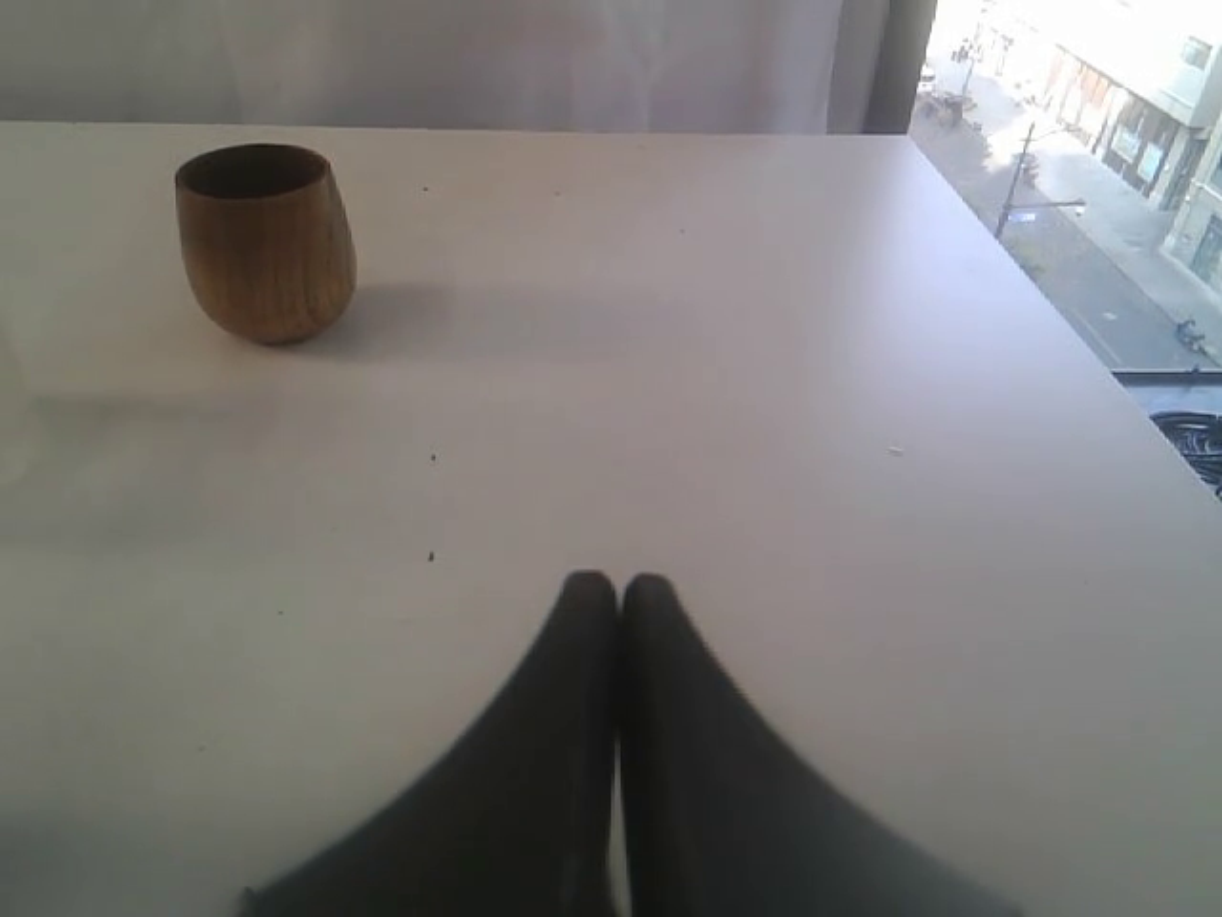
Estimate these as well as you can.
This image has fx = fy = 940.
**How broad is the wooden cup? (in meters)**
0.076 m

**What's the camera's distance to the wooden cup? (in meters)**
0.417 m

